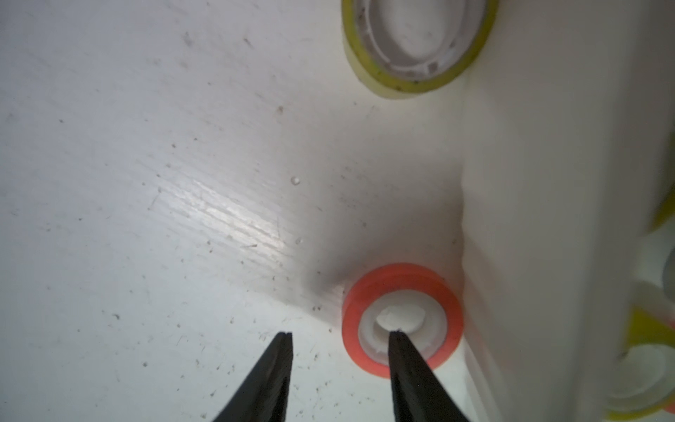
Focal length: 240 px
**What distance separates pixel (x=276, y=295) from the orange roll near (x=402, y=320)?**
6.1 cm.

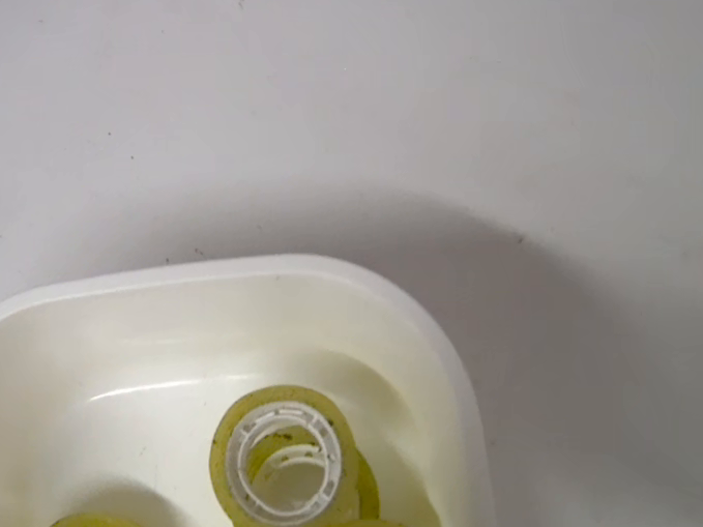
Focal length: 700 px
**What distance separates pixel (x=565, y=98) from the storage box near (x=189, y=281)?**
16.6 cm.

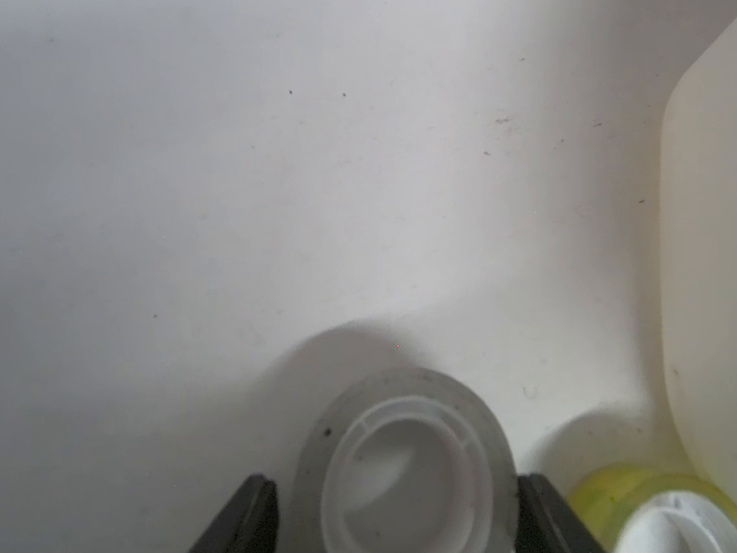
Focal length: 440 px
**What distance separates pixel (x=697, y=552) from pixel (x=579, y=169)?**
9.7 cm.

